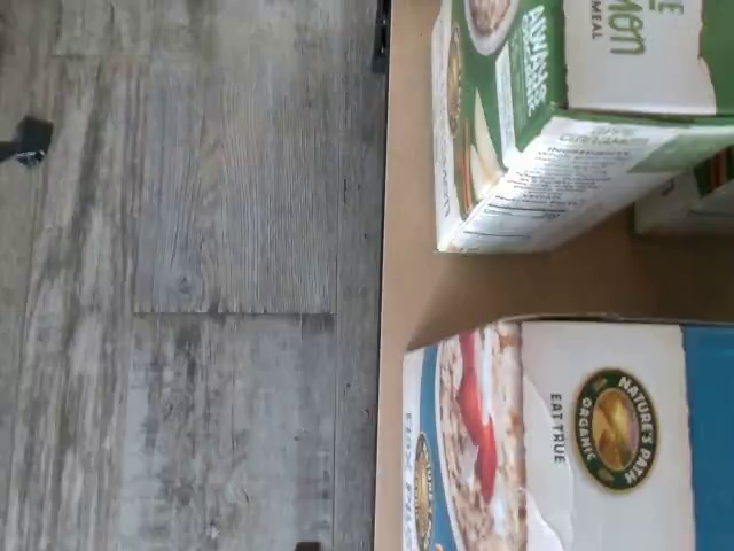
Give me the depth of the green-trimmed box @ x=539, y=127. Roughly is fine.
=> about 20 centimetres
Compare the spot at x=13, y=203 with the spot at x=426, y=194: which one is closer to the camera?
=> the spot at x=426, y=194
The spot at x=685, y=248 to the spot at x=320, y=230, how far? Roughly is fine.
=> about 23 centimetres
The bottom shelf @ x=395, y=230 further away than the spot at x=320, y=230? (Y/N)
=> N
Which is the closer of the two, the spot at x=685, y=248 or the spot at x=310, y=36?
=> the spot at x=685, y=248
